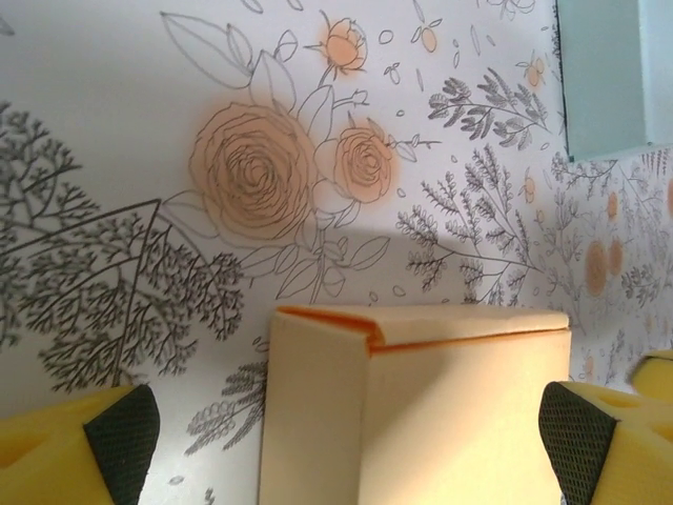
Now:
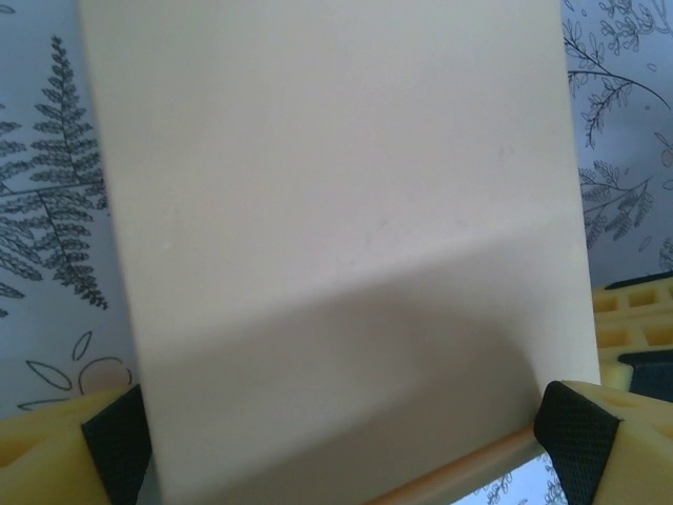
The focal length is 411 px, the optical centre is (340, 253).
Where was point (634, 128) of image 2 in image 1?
hidden
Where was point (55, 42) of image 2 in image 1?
[208, 494]
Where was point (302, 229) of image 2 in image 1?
out of view
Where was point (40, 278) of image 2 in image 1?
out of view
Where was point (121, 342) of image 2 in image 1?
out of view
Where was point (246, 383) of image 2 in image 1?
out of view
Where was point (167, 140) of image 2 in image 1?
out of view
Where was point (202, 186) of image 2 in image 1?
out of view
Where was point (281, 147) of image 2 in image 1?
out of view
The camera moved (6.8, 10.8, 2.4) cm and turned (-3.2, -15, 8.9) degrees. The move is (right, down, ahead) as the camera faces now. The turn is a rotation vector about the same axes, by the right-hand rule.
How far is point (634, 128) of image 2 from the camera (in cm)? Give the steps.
Match in image 1: hidden, so can't triangulate
Estimated depth ≈ 17.8 cm
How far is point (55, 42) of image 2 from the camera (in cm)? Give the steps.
Match in image 1: (208, 494)
Lens distortion: small
Corrected for the turn = (208, 494) rotated by (3.2, 15, -8.9) degrees = (356, 464)
Disparity in y = 464 − 42 = 422 px
Pixels from centre = 464 − 253 = 211 px
Depth = (focal length × move down − pixels from centre × move ahead) ÷ disparity = (411 × 10.8 − 211 × 2.4) ÷ 422 = (4438.8 − 506.4) ÷ 422 = 3932.4 ÷ 422 = 9.3 cm
